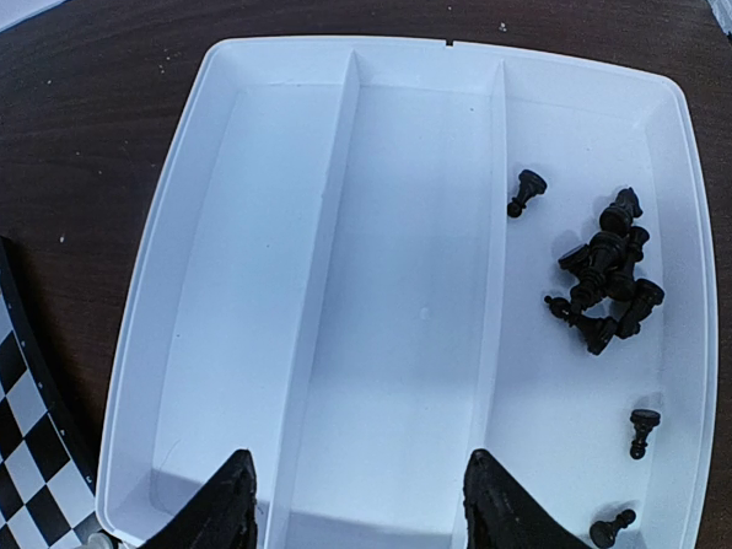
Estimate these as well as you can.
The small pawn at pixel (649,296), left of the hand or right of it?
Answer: right
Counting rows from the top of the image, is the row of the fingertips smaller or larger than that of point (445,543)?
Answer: smaller
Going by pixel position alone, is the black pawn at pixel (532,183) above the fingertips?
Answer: yes
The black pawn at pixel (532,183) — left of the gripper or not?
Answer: no
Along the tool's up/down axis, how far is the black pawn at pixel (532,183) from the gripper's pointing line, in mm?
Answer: 40 mm up
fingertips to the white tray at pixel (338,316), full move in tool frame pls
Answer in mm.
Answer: 9 mm to the left, 21 mm down, 106 mm forward
